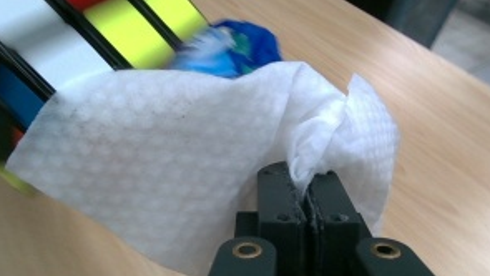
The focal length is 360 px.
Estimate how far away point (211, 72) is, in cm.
26.2
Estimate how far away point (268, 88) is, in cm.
9.9
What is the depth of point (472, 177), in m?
0.306
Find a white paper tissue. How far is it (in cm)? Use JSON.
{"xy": [150, 142], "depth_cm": 9.4}
